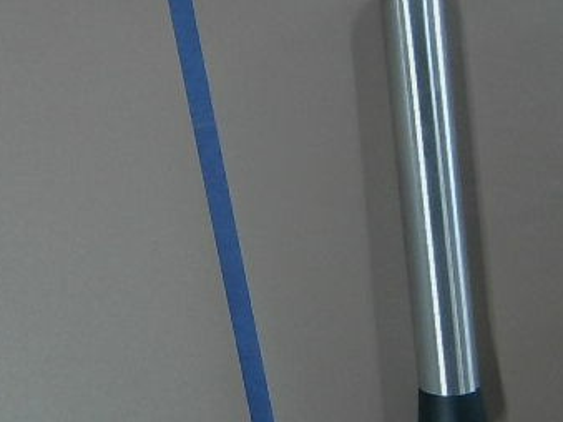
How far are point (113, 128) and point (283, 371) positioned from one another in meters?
0.13

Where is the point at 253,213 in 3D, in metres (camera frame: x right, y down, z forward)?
(-0.012, 0.001, 0.334)

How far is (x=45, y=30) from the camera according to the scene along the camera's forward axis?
1.019 ft

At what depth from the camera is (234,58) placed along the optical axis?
0.32m

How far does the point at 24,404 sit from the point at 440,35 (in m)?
0.24

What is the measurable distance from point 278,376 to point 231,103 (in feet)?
0.40

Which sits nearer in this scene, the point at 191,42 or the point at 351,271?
the point at 191,42

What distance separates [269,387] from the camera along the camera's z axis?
0.35 metres

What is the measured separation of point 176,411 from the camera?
346 mm

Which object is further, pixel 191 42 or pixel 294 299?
pixel 294 299

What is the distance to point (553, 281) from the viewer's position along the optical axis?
0.35 metres

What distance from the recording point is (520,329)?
0.36 metres

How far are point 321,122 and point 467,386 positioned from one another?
0.12m

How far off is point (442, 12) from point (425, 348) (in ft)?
0.45

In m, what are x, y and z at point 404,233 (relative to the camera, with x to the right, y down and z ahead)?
(0.051, 0.009, 0.332)

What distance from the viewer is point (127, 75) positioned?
31.7cm

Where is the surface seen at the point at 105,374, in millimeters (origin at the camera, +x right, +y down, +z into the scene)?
(-77, 72, 339)

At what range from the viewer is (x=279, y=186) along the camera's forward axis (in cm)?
33.3

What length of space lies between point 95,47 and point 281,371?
6.39 inches

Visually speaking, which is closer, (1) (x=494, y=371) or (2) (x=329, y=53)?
(2) (x=329, y=53)

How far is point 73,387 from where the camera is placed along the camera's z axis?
339 mm
